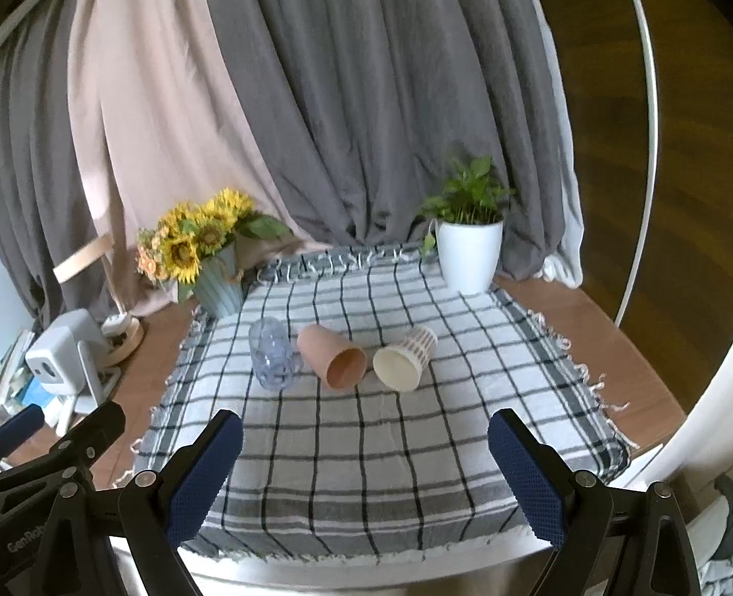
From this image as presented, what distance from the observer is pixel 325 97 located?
55.6cm

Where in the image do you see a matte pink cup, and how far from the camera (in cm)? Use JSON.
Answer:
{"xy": [334, 357], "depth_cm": 42.0}

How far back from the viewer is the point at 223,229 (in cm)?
54.4

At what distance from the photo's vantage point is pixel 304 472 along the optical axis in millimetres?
341

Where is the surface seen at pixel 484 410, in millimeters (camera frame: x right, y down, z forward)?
(161, 150, 386)

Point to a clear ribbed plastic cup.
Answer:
[273,353]

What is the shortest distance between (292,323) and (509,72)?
66.1cm

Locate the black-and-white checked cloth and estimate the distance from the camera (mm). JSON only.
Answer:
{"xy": [411, 458], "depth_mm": 342}

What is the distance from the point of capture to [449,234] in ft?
1.873

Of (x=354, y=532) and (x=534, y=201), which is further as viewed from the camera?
(x=534, y=201)

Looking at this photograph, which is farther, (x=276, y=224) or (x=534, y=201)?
(x=276, y=224)

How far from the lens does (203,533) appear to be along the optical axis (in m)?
0.281

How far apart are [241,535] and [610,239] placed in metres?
0.784

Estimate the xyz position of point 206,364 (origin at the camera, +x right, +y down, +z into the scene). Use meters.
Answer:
(-0.304, 0.122, 0.534)

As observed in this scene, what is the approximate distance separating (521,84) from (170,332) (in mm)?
954

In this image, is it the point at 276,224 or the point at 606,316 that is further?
the point at 276,224

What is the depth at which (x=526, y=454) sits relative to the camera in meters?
0.075

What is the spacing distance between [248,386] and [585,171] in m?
0.776

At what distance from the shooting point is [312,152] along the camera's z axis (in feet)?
2.023

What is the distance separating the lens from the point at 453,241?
57.4 cm
